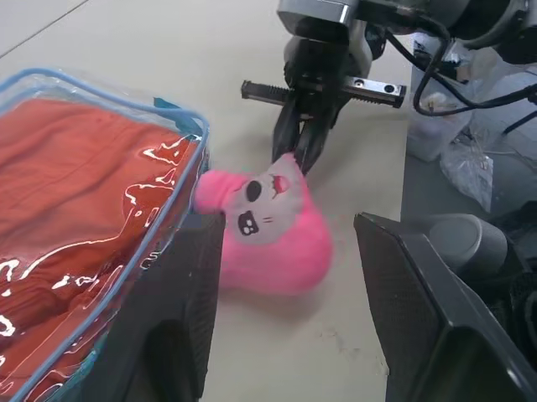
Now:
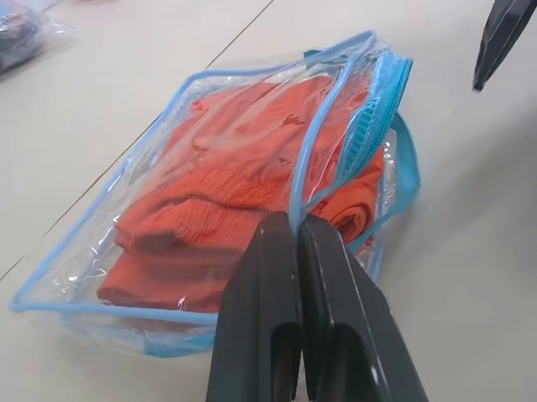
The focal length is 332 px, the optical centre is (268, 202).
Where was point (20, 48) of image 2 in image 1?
out of view
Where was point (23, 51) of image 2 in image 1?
out of view
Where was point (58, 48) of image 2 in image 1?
out of view
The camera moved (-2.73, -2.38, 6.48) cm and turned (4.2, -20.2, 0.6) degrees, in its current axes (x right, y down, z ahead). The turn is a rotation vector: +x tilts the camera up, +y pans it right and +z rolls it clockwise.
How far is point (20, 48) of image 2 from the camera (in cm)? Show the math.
Match in image 1: out of view, so can't triangulate
Estimated depth: about 43.8 cm
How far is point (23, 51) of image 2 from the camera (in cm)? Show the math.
Match in image 1: out of view, so can't triangulate
Estimated depth: about 44.0 cm
